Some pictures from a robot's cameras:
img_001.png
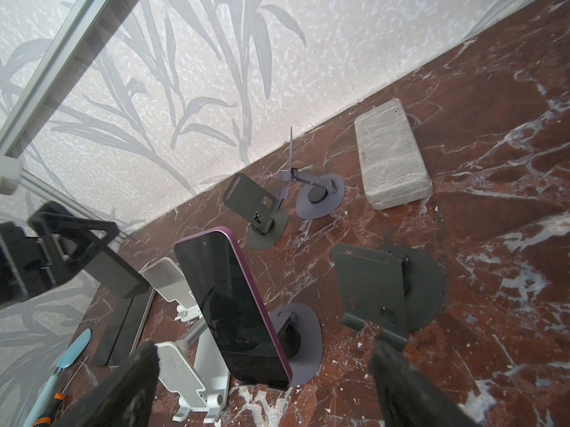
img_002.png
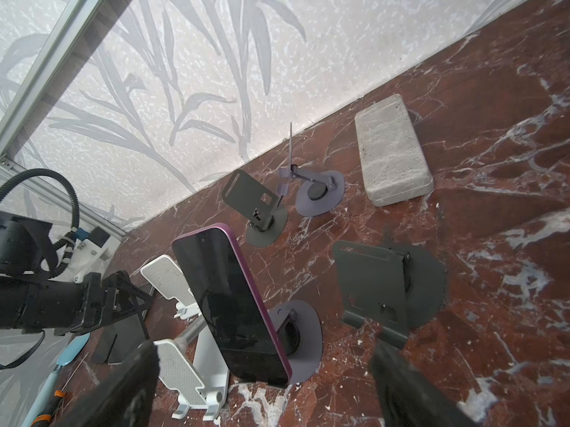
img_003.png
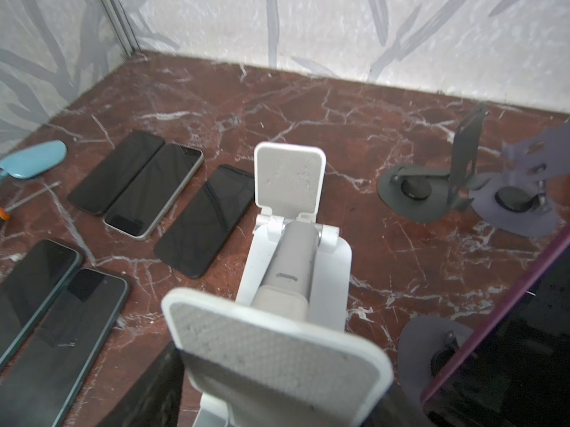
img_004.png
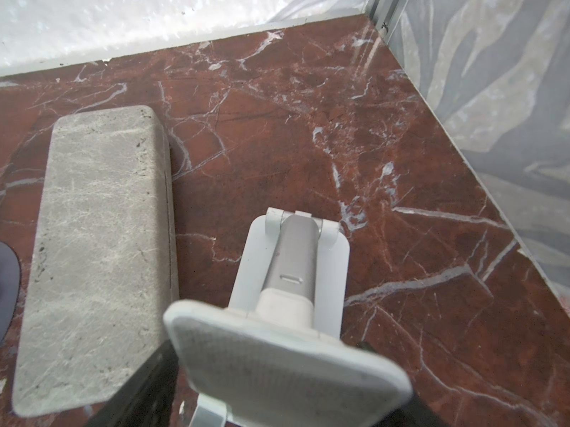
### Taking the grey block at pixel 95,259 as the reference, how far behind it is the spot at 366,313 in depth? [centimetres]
Subtracting the depth of the grey block at pixel 95,259 from that of the spot at 366,313 gives 4.1 cm.

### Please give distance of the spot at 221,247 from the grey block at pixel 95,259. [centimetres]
distance from the spot at 221,247 to the grey block at pixel 95,259 is roughly 7.1 cm

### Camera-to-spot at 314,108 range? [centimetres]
Along the camera's viewing axis, the spot at 314,108 is 21.7 cm out.

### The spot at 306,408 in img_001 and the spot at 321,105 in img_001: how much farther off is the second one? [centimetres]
Along the optical axis, the spot at 321,105 in img_001 lies beyond the spot at 306,408 in img_001 by 29.3 cm.

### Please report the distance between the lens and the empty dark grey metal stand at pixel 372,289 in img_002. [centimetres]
The empty dark grey metal stand at pixel 372,289 in img_002 sits 21.3 cm from the camera.

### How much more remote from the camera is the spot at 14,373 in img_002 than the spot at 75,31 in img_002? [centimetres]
From the camera, the spot at 14,373 in img_002 is more distant than the spot at 75,31 in img_002 by 13.3 cm.

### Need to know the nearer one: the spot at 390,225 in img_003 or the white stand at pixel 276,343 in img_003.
In the depth comparison of the spot at 390,225 in img_003 and the white stand at pixel 276,343 in img_003, the closer one is the white stand at pixel 276,343 in img_003.

